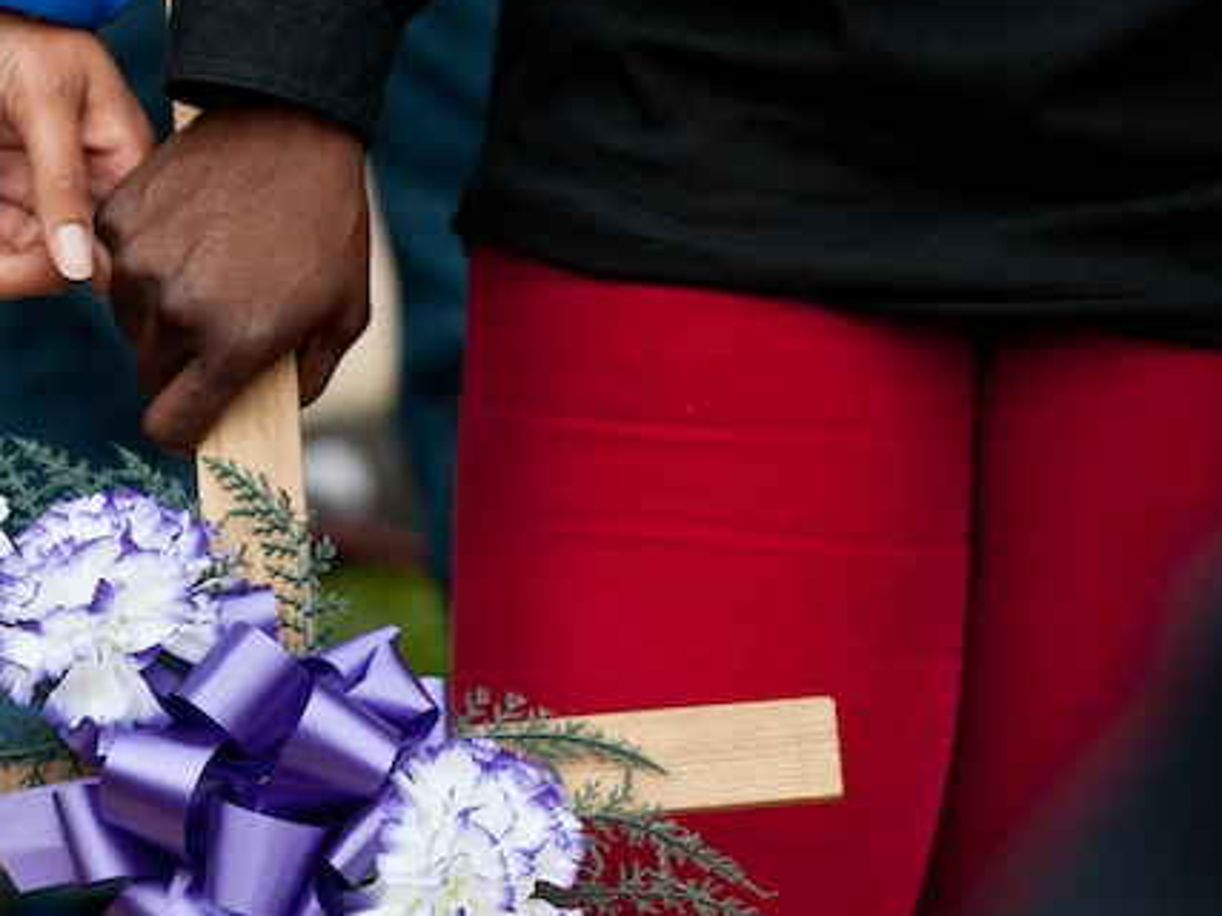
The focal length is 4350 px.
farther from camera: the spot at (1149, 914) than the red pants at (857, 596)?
No
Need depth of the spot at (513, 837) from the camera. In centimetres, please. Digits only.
145.7
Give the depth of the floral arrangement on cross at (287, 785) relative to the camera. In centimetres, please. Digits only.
148.7
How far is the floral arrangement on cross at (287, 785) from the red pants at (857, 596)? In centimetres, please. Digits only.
22.1
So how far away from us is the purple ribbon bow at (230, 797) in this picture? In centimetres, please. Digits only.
150.2
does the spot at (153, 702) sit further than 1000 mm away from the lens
Yes
